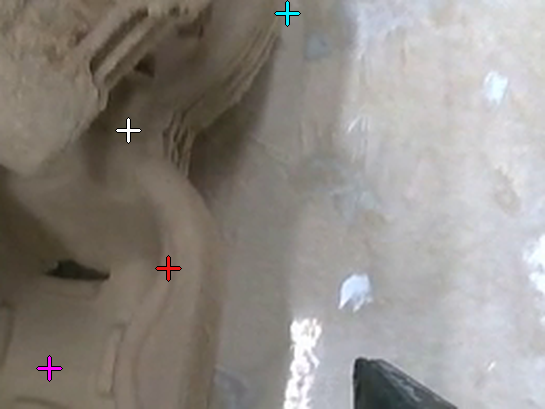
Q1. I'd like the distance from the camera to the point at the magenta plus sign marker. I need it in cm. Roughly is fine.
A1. about 22 cm

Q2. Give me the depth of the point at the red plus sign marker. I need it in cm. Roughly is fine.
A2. about 18 cm

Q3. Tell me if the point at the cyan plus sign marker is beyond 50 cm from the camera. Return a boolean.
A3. false

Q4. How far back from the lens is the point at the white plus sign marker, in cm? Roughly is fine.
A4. about 19 cm

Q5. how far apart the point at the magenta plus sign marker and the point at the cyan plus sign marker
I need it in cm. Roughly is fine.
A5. about 13 cm

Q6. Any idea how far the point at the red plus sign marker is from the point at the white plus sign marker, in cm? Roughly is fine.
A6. about 3 cm

